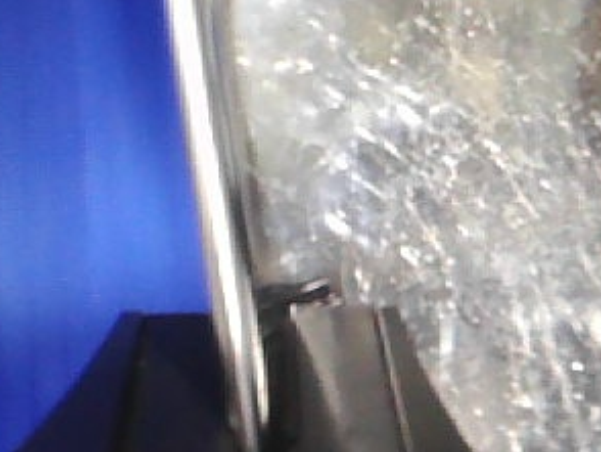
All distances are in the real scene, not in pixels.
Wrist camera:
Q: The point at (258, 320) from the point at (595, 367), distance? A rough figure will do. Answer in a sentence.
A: A string stretched from the point at (258, 320) to the point at (595, 367) would measure 57 mm.
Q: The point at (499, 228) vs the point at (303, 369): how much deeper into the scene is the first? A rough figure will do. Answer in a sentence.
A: From the viewpoint, the point at (499, 228) is farther than the point at (303, 369) by approximately 47 mm.
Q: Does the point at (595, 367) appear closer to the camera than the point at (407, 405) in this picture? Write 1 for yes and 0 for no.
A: 0
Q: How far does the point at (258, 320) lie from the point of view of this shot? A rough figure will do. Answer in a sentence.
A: Relative to the camera, the point at (258, 320) sits at a depth of 109 mm.
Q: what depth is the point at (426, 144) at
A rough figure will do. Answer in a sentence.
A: From the lens, the point at (426, 144) is about 142 mm away.
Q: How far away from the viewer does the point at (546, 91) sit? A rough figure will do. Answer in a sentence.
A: The range from the camera to the point at (546, 91) is 150 mm.
